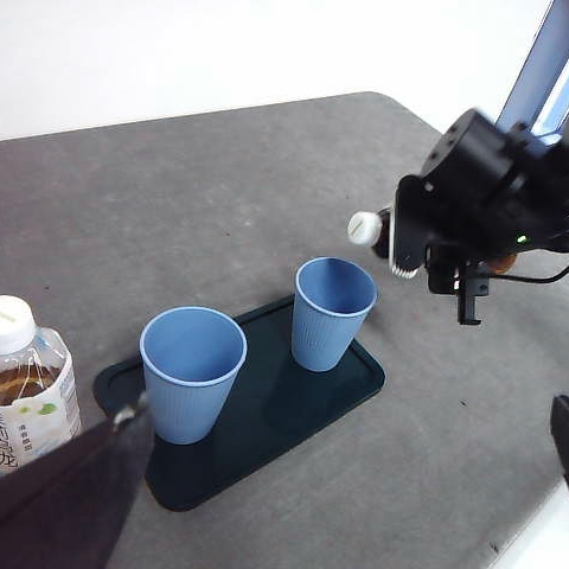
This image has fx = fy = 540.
To widen the gripper's gap from the white cap at (1, 323), is a move to the left or to the right needed? right
Tell me: left or right, which way does the bottle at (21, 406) have to move in this photo to be in line with the gripper? right
